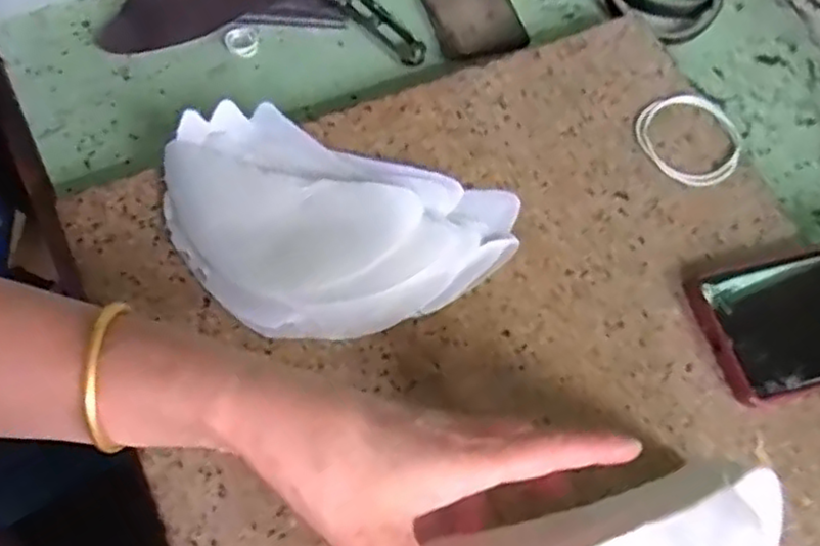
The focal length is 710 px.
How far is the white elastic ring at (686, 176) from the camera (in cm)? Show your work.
Edge pixels: (652, 101), (723, 182)
Physical size ~ 6.5 cm
Size in pixels = sqrt((723 - 652)**2 + (182 - 101)**2) = 108 px
Distance = focal length * physical size / size in pixels = 710 * 6.5 / 108 = 42.7 cm
